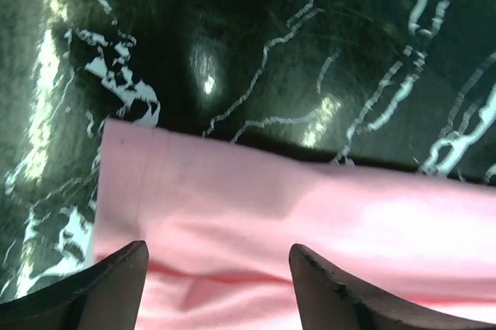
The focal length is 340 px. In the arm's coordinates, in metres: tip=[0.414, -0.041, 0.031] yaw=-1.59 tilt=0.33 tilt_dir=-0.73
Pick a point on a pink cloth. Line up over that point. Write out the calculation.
Pink cloth: pixel (219, 210)
Spot straight below the gripper: (212, 230)
Gap right in the picture ≈ 0.004 m
Gap up in the picture ≈ 0.012 m
Picture right, in the arm's axes = (cos(yaw), sin(yaw)) = (cos(-1.59), sin(-1.59)) = (-0.019, -1.000)
Picture up, in the arm's axes = (-sin(yaw), cos(yaw)) = (1.000, -0.019)
Move = gap right × picture right + gap up × picture up = 0.004 × (-0.019, -1.000) + 0.012 × (1.000, -0.019) = (0.012, -0.004) m
Goal = tip + move = (0.414, -0.041) + (0.012, -0.004) = (0.426, -0.045) m
Distance to move = √(0.012² + (-0.004)²) = 0.013 m
Lined up to begin with (within 0.02 m)? 0.013 < 0.02, so yes
